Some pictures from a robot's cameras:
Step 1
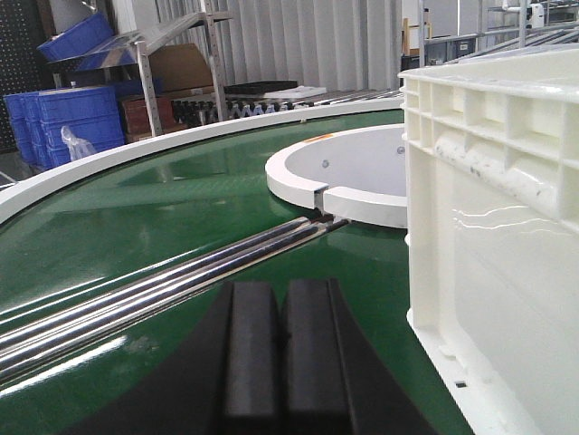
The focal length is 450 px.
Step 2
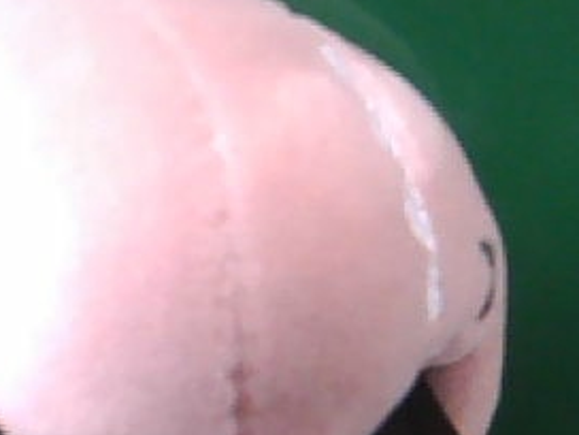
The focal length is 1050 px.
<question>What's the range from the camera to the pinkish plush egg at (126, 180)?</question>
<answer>~8.1 cm</answer>
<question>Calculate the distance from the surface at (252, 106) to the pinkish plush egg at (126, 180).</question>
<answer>~1.2 cm</answer>
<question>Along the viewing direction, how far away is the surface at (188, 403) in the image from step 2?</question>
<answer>~8.2 cm</answer>
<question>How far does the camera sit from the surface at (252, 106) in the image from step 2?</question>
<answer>~8.6 cm</answer>
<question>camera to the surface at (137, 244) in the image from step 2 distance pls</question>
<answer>~8.0 cm</answer>
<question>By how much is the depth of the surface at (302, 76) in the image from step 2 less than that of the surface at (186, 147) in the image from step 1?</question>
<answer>127.9 cm</answer>
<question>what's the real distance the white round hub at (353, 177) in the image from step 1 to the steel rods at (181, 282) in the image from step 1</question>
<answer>~63.0 cm</answer>
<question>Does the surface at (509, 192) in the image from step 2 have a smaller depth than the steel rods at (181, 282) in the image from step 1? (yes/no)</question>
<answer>yes</answer>
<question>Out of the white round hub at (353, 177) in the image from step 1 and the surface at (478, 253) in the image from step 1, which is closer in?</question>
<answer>the surface at (478, 253) in the image from step 1</answer>
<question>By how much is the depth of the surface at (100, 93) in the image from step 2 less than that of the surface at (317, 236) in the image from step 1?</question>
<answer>53.9 cm</answer>
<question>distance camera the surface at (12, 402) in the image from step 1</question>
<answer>~37.6 cm</answer>
